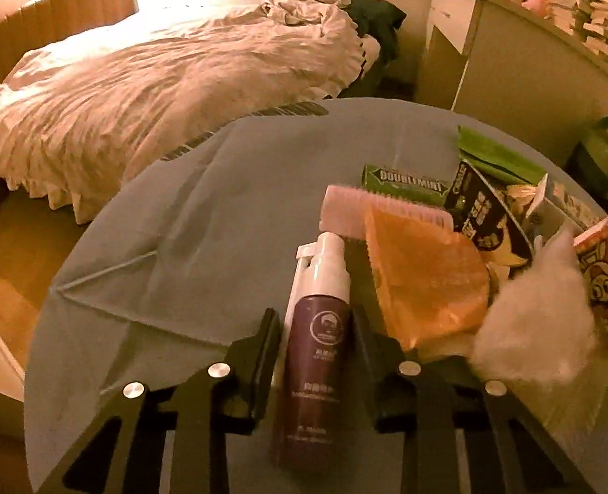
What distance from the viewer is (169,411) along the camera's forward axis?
2.49 inches

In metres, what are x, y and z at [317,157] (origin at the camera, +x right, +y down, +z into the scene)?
(0.010, -0.064, 0.199)

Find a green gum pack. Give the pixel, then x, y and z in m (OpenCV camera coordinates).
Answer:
[406, 182], at (0.063, -0.040, 0.168)

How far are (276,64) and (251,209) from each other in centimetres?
45.5

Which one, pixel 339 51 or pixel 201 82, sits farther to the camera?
pixel 339 51

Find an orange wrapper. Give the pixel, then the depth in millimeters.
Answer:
(424, 280), 117 millimeters

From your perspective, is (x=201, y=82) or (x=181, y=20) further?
(x=181, y=20)

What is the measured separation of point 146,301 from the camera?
124 millimetres

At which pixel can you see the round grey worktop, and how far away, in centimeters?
[173, 233], 14.9 centimeters

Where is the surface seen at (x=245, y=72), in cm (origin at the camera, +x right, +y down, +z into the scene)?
(-9.7, -28.2, 39.9)

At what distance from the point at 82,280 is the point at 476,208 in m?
0.214

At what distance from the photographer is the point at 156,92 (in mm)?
424

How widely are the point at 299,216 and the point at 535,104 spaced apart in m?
0.701

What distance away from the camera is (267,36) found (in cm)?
89.8

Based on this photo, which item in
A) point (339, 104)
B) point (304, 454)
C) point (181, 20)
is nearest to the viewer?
point (304, 454)

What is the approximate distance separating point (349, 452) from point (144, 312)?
0.365ft

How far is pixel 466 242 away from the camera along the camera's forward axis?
0.126 m

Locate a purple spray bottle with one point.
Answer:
(315, 354)

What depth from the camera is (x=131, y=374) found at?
10.2 centimetres

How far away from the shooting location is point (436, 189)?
0.167m

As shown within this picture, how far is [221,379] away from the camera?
2.90 inches
